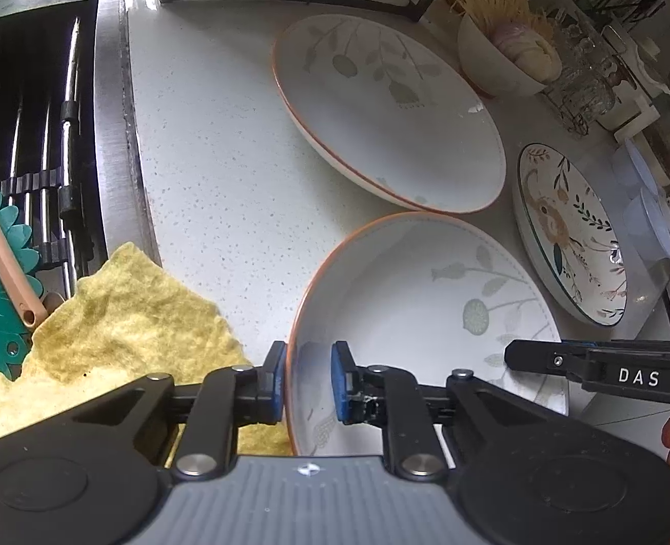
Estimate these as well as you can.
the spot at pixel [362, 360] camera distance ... 0.190 m
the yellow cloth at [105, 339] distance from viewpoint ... 0.152 m
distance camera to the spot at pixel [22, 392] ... 0.143 m
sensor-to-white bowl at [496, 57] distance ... 0.305 m
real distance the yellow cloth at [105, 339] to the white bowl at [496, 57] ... 0.381 m
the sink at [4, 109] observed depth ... 0.223 m
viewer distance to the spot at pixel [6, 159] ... 0.219 m
